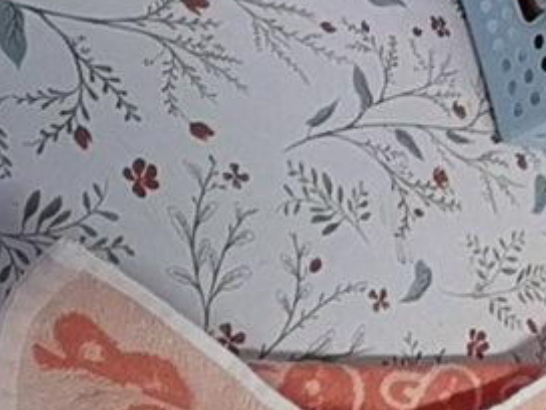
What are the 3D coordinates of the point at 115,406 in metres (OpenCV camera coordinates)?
(-0.060, 0.080, 0.256)

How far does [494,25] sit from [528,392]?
0.738 feet

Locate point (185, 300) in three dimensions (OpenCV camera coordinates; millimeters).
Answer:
(-36, 40, 285)

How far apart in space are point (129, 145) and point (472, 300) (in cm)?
20.0

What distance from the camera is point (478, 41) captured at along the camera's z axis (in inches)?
16.81

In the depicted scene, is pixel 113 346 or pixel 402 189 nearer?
pixel 113 346

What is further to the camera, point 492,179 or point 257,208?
point 492,179

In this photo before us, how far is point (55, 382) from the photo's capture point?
0.812 feet

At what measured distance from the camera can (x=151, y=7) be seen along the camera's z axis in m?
0.326

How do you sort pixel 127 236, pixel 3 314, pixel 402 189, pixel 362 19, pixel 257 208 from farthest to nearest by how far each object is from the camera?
pixel 362 19
pixel 402 189
pixel 257 208
pixel 127 236
pixel 3 314

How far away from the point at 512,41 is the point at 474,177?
89 millimetres

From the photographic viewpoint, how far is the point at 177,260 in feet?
0.948

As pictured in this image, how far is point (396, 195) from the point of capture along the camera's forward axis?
36.0 cm

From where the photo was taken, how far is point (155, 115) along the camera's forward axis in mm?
307

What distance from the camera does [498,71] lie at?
41.1 cm

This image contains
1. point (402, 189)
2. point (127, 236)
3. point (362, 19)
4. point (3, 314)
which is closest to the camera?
point (3, 314)

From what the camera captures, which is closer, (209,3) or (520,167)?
(209,3)

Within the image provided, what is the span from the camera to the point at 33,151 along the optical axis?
27.3 cm

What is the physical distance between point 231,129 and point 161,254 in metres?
0.073

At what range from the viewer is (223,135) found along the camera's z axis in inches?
12.62

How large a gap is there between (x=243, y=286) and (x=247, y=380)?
42 millimetres

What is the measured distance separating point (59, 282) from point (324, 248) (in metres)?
0.127

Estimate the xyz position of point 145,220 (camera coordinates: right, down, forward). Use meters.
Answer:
(-0.054, 0.006, 0.288)
